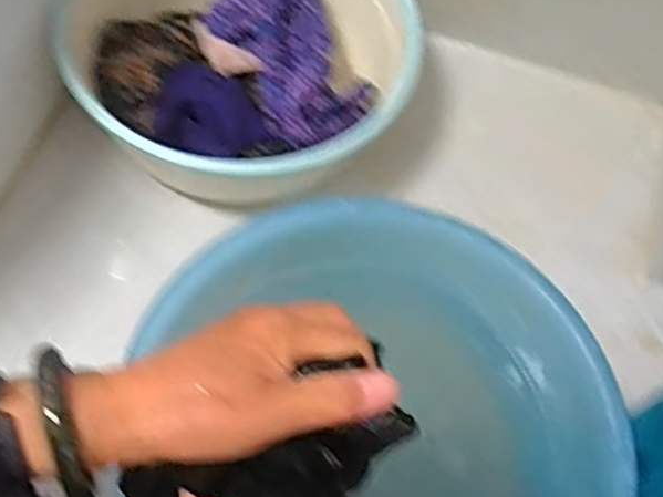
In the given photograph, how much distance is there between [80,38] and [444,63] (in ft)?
1.38

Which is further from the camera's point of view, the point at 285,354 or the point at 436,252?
the point at 436,252

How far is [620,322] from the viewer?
2.760 feet

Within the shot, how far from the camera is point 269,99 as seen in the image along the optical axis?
82.7 cm

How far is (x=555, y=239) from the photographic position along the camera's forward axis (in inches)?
34.83

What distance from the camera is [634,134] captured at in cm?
93.8

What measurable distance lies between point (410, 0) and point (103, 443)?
0.63m

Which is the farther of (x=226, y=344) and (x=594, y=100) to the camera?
(x=594, y=100)

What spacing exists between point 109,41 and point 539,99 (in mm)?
511

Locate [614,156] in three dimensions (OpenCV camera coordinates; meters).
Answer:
(0.334, -0.107, 0.930)

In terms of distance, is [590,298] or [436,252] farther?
[590,298]

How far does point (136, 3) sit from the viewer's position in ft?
2.78

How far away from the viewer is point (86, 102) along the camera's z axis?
28.24 inches

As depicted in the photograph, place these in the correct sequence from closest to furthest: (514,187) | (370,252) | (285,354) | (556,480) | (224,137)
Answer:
(285,354), (556,480), (370,252), (224,137), (514,187)

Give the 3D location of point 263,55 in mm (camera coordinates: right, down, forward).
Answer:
(-74, -208, 828)

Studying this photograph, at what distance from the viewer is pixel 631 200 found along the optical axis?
915 mm

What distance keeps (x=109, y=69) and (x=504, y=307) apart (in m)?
0.48

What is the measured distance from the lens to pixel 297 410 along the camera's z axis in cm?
31.9

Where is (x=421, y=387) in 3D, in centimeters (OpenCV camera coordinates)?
(8.7, 13.7, 74.2)

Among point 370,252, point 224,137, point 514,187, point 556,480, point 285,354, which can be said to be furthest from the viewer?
point 514,187

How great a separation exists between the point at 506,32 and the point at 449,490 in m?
0.55

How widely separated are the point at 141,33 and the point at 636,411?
2.132ft

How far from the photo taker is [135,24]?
33.10 inches
